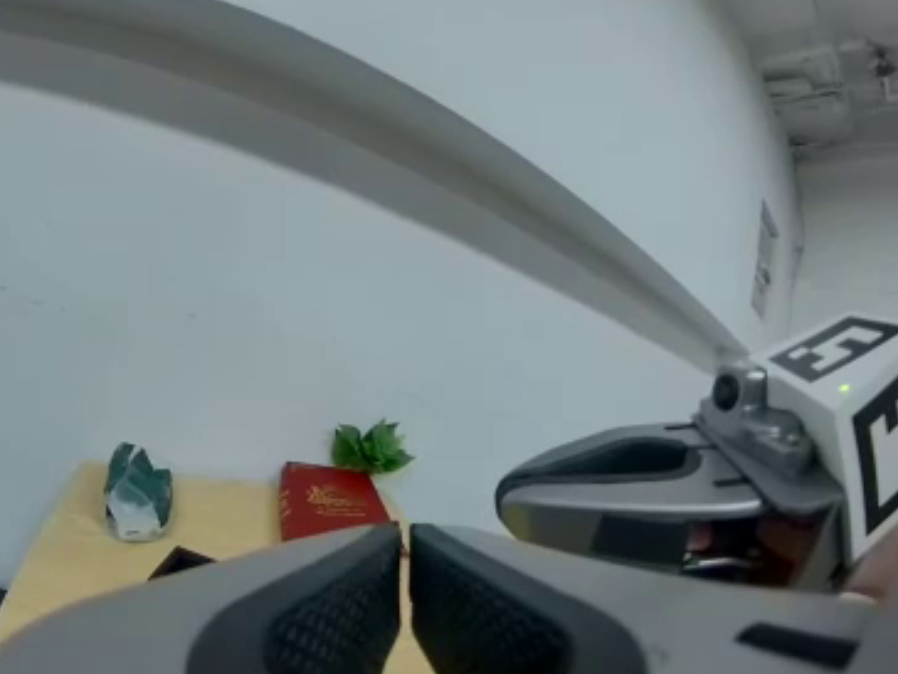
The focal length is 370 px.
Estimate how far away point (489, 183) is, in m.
0.82
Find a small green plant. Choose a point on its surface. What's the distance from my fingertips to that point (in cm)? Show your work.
Where the fingertips would meet: at (429, 510), depth ≈ 11.0 cm
Small green plant: at (373, 453), depth ≈ 75.4 cm
Forward = object depth - fingertip depth = 75.4 - 11.0 = 64.4 cm
Right of the fingertips ≈ -7.0 cm
Down from the fingertips ≈ 18.4 cm
Total distance = sqrt(forward^2 + right^2 + down^2) = sqrt(64.4^2 + (-7.0)^2 + 18.4^2) = 67.3 cm
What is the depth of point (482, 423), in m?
0.92
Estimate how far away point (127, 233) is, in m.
0.53
